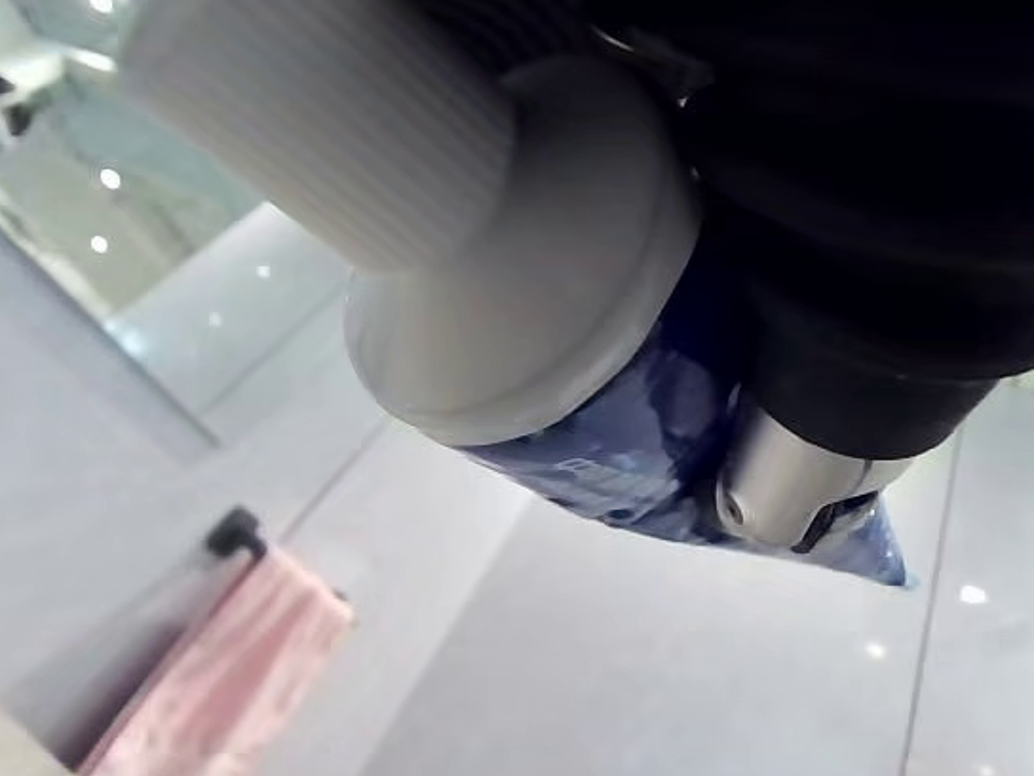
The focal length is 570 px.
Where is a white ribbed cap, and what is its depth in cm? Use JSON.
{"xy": [276, 48], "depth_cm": 4.6}
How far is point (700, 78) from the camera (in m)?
0.063
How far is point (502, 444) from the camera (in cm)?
7.7
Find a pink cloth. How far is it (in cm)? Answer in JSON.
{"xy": [183, 746], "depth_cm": 65.6}
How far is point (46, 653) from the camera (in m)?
0.495
